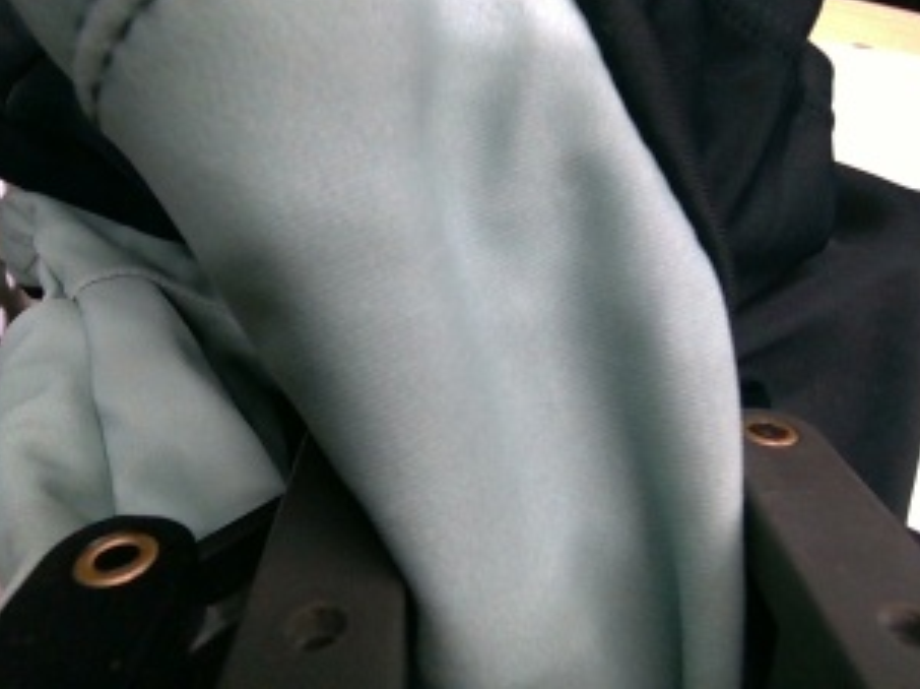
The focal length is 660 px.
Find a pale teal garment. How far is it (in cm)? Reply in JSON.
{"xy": [357, 111], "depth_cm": 5.5}
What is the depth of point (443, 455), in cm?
6.1
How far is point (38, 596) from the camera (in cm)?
5.8
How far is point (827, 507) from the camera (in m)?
0.066
